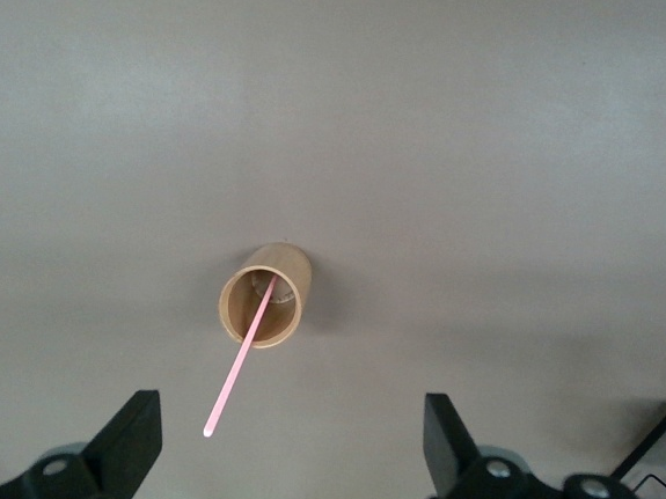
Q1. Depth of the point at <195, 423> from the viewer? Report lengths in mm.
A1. 591mm from the camera.

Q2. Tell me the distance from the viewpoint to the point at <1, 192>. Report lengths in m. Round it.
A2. That's 0.54m.

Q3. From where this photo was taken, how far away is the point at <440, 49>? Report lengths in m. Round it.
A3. Maybe 0.49m.

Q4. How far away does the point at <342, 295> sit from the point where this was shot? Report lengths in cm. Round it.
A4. About 55cm from the camera.

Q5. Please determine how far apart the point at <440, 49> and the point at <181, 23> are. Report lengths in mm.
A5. It comes to 290mm.

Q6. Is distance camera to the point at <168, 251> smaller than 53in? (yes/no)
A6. Yes

